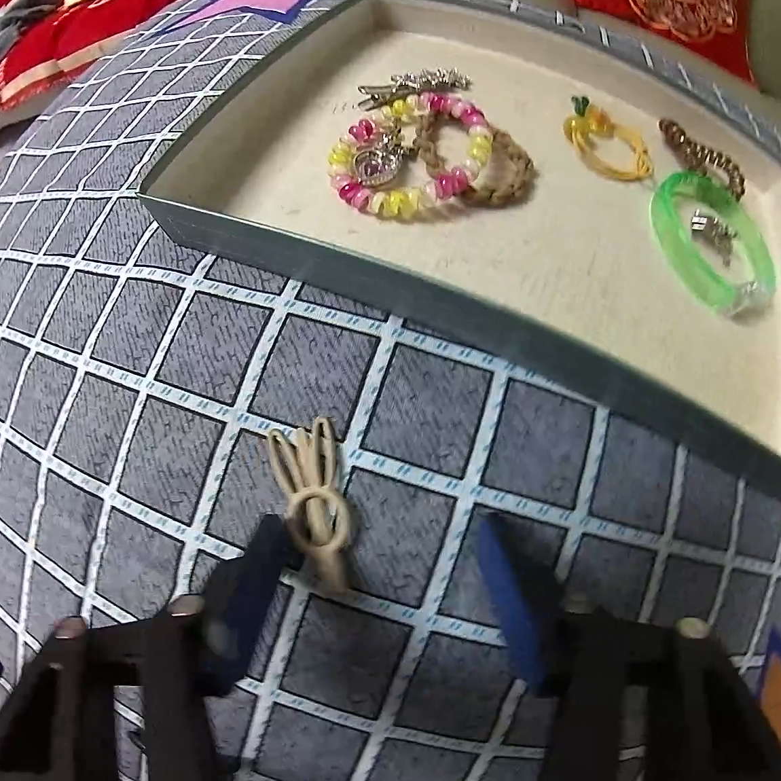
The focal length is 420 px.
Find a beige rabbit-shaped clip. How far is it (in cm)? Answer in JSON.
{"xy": [305, 468], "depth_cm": 12.4}
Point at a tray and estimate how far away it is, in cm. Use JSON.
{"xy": [561, 284], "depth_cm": 13.2}
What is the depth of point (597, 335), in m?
0.128
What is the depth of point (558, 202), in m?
0.139
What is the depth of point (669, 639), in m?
0.057
